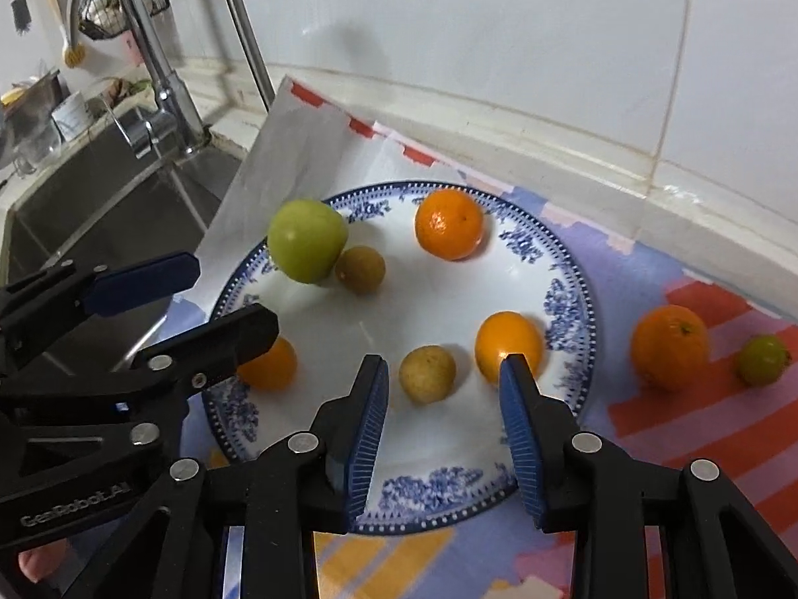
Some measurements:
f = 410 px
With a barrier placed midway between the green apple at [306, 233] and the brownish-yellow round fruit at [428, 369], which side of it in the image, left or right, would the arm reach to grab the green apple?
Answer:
left
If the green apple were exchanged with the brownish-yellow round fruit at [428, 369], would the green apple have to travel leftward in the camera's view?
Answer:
no
